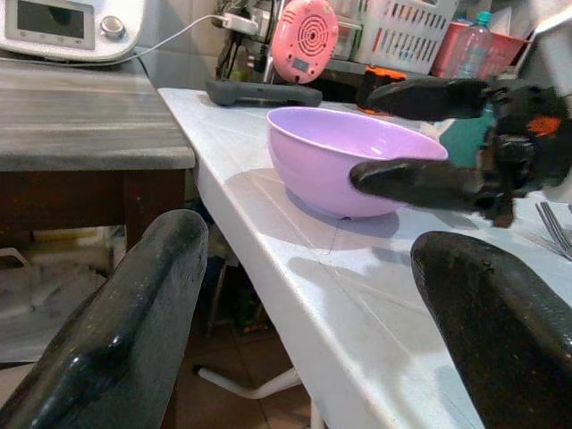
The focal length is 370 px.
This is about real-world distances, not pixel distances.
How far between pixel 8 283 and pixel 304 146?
0.811 meters

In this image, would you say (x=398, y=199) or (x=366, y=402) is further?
(x=398, y=199)

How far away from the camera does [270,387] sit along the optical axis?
0.709 m

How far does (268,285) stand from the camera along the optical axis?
0.765 feet

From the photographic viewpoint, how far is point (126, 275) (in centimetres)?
6.6

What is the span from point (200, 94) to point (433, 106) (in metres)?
0.478

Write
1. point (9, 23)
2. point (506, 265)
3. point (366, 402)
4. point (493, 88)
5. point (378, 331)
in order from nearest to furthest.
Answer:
point (506, 265)
point (366, 402)
point (378, 331)
point (493, 88)
point (9, 23)

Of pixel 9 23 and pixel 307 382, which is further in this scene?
pixel 9 23

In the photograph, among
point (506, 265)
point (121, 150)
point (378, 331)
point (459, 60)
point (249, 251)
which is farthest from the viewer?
point (459, 60)

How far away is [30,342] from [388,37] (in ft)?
3.091

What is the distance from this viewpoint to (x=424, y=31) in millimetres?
805

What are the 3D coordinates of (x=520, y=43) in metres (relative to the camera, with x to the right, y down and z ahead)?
(0.524, -0.384, 0.807)

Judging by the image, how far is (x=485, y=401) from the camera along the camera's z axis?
72 millimetres

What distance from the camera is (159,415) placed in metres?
0.072

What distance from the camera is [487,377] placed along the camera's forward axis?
0.071 meters

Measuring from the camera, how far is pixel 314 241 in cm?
25.1

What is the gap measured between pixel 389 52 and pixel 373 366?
2.593ft

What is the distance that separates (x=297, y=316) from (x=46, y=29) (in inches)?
25.81

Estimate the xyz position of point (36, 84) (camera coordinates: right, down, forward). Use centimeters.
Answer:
(-34.1, -17.4, 48.4)

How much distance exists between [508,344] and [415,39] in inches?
34.88

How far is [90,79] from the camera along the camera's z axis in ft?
1.819

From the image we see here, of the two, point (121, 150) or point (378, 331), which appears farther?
point (121, 150)

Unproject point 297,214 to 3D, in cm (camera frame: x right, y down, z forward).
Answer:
(0.7, 0.1, 28.3)
